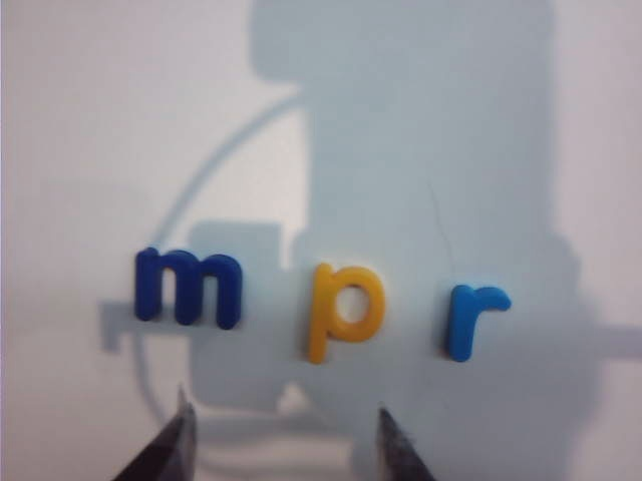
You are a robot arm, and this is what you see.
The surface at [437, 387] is 0.0 cm above the table.
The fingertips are 5.4 cm off the table.
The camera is 14.0 cm above the table.
